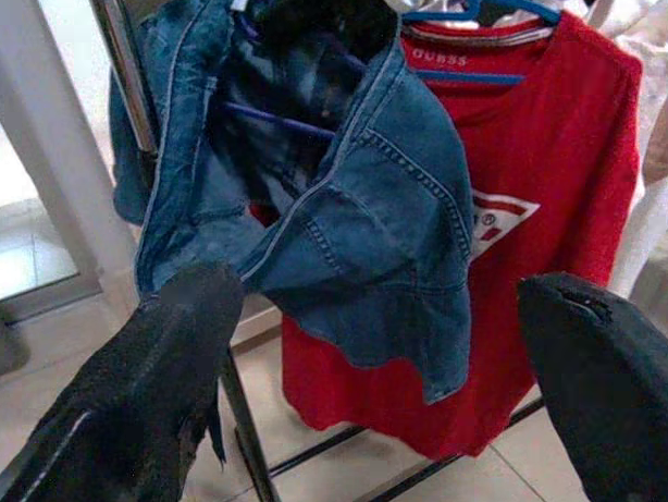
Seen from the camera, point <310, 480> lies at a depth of 33 inches.
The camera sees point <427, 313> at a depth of 18 inches.
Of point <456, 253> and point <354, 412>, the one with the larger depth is point <354, 412>.
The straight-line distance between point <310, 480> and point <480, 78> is 30 inches.
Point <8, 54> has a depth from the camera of 33 inches.
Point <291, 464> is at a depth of 34 inches.
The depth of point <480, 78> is 16 inches.
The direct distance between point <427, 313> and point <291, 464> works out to 23 inches.
